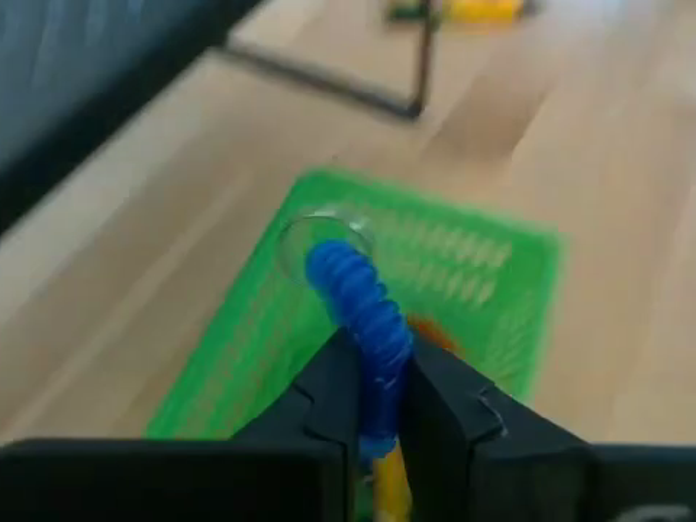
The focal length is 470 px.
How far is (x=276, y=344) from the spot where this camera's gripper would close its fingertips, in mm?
113

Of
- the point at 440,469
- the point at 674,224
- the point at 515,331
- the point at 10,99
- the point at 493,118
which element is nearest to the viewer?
the point at 440,469

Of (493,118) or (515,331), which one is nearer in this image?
(515,331)

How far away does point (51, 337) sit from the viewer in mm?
237

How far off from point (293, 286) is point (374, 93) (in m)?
0.17

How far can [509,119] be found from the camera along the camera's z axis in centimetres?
30.3

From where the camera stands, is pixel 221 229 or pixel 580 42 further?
pixel 580 42

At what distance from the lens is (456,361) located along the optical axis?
0.09 metres

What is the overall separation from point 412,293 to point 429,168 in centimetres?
8.9

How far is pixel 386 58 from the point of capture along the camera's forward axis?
34.2 centimetres

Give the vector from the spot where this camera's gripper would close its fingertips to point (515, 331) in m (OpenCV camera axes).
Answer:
(0.058, 0.007, 0.073)

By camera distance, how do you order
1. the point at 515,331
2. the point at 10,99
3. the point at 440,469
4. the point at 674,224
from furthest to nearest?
the point at 674,224, the point at 515,331, the point at 10,99, the point at 440,469

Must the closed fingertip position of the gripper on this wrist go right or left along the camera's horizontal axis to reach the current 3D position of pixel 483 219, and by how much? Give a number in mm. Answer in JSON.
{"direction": "right", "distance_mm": 50}

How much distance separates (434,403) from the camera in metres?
0.07

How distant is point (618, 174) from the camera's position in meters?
0.28

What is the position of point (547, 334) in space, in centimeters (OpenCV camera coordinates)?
(9.5, 3.5, 22.7)

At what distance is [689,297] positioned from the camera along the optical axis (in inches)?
9.16

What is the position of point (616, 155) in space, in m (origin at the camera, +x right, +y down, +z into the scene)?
(0.159, -0.062, 0.282)

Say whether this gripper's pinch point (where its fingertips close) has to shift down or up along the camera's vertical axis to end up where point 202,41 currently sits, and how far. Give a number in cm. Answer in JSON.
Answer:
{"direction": "up", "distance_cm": 7.5}

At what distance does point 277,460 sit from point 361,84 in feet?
1.06

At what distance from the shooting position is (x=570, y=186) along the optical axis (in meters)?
0.27

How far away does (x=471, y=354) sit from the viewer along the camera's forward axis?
0.22 m

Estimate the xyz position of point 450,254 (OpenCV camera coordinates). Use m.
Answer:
(0.046, -0.003, 0.216)

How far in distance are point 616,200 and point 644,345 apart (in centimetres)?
8.6

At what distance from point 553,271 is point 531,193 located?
10.5 centimetres

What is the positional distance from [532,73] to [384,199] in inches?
7.48

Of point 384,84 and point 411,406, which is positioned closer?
point 411,406
